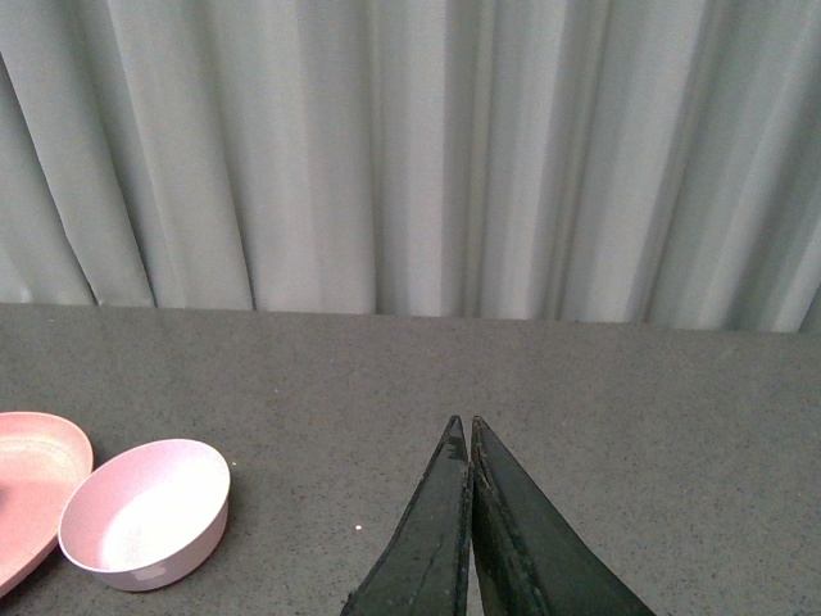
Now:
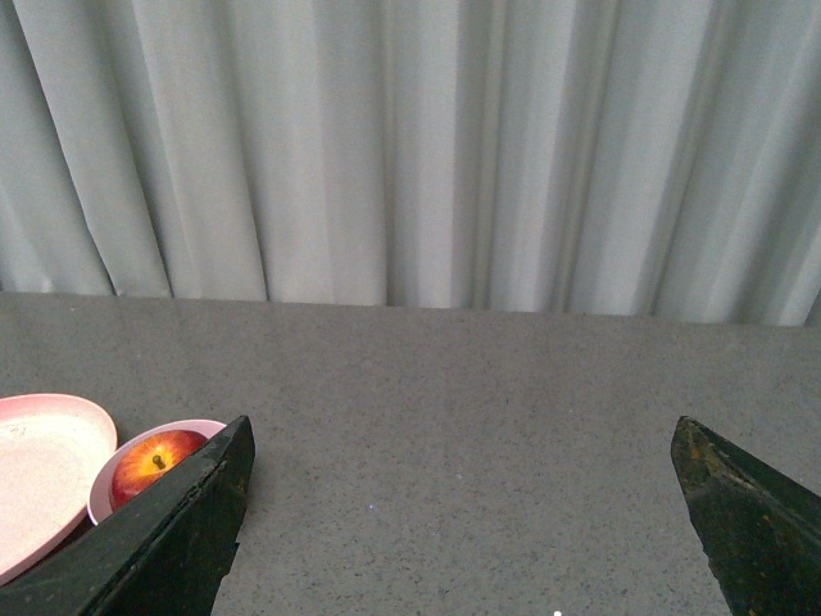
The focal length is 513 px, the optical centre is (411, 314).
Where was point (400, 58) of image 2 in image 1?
[387, 61]
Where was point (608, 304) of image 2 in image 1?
[602, 311]
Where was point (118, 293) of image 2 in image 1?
[100, 302]
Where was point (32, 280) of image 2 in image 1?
[10, 290]
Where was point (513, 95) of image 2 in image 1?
[503, 98]
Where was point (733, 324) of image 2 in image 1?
[727, 330]
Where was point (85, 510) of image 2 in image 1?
[56, 538]
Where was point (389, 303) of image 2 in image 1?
[378, 311]
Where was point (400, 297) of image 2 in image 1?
[390, 304]
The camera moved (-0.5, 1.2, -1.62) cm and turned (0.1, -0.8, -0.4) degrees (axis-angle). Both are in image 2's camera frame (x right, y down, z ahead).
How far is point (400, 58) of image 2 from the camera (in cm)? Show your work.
Same point in image 1: (387, 61)
Lens distortion: small
Corrected for the turn = (387, 61) rotated by (-0.1, 0.8, 0.4) degrees = (396, 62)
Disparity in x = 396 − 400 = -4 px, too small to triangulate
Depth ≈ 59.3 cm
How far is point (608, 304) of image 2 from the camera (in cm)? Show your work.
Same point in image 1: (602, 311)
Lens distortion: small
Corrected for the turn = (602, 311) rotated by (-0.1, 0.8, 0.4) degrees = (610, 313)
Disparity in y = 313 − 304 = 9 px, too small to triangulate
Depth ≈ 74.4 cm
